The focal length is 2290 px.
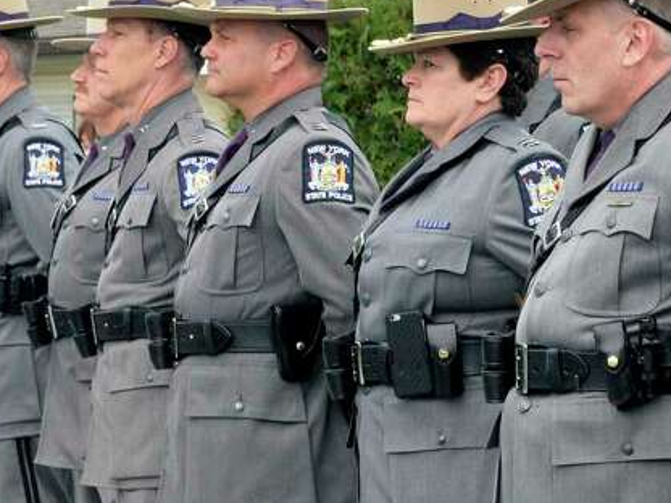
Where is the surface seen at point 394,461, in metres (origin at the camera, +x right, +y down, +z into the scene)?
(0.13, 0.46, 5.04)

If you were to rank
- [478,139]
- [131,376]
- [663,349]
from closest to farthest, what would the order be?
[663,349] → [478,139] → [131,376]

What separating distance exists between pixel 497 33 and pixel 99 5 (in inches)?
75.7

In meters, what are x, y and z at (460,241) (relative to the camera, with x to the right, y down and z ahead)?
(0.27, -0.02, 4.98)

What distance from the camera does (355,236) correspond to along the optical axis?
5.54 m

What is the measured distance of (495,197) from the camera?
16.4ft

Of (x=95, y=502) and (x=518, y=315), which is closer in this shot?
(x=518, y=315)

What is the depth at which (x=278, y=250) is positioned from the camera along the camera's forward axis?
5661 mm

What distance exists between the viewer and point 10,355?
7.65 meters

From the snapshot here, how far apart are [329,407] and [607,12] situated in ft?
4.87

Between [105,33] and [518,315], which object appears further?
[105,33]

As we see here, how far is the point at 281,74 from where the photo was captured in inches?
233

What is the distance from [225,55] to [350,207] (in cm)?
57

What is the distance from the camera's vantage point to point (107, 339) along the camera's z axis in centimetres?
633

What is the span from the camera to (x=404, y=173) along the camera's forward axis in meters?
5.22

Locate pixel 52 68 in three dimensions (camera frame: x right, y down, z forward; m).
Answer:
(-3.73, -2.41, 30.64)

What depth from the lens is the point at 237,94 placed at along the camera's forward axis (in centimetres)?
594

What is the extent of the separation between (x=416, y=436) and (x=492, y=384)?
22cm

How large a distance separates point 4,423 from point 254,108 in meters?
2.07

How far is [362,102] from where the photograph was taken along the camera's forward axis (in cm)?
1250

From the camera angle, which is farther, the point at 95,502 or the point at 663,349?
the point at 95,502

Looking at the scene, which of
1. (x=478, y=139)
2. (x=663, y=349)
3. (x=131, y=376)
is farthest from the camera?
(x=131, y=376)

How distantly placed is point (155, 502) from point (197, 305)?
62 centimetres
